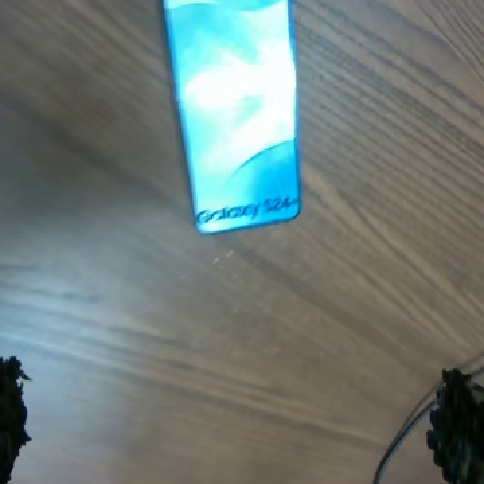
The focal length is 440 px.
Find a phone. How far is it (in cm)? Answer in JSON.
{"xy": [231, 51], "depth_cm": 26.2}
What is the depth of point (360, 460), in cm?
43.8
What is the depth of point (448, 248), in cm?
35.7
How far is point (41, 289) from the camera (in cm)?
30.2
